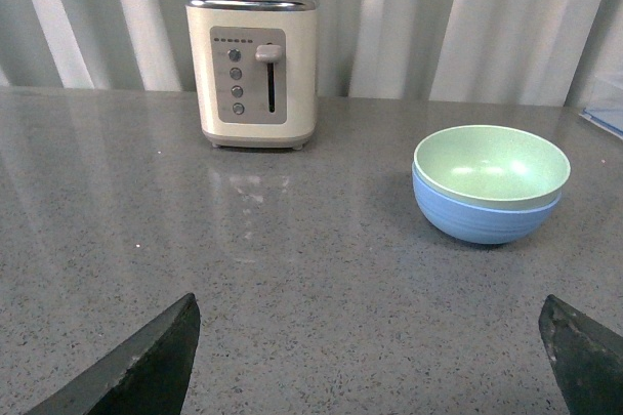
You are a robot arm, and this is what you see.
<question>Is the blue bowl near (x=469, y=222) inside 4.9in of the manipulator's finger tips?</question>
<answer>no</answer>
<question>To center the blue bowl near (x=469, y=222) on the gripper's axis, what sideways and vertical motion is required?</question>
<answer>right 11.3cm; down 10.5cm</answer>
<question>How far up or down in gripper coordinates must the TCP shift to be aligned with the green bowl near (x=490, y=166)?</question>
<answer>down 9.7cm</answer>
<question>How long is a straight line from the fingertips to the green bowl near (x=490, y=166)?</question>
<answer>around 38.4cm</answer>
